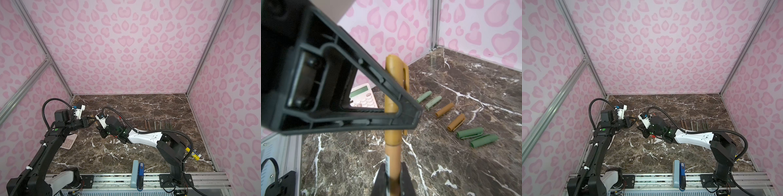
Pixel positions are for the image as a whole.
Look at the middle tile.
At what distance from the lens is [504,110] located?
0.29m

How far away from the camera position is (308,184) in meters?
0.28

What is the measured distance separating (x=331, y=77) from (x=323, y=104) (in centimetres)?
1.7

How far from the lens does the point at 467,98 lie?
336 millimetres

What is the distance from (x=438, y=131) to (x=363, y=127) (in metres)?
0.27

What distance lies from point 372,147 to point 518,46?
548 mm

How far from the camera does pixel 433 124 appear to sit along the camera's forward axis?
30.6cm

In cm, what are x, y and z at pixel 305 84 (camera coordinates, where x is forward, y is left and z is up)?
(6.2, 4.8, 0.7)

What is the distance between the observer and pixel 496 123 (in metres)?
0.27

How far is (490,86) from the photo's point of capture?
13.55 inches

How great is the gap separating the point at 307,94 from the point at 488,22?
0.57 metres

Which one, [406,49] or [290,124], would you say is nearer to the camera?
[290,124]

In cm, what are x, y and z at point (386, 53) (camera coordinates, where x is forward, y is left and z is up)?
(52.4, 2.2, 19.7)

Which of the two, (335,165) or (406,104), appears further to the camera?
(335,165)

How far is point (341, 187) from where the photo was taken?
0.26 metres

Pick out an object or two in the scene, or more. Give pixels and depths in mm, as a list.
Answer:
- tan pen (392, 152): 77 mm
- tan cap (395, 76): 75 mm

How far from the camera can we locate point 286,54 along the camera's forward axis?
2.19 inches

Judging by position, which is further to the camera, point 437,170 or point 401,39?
point 401,39
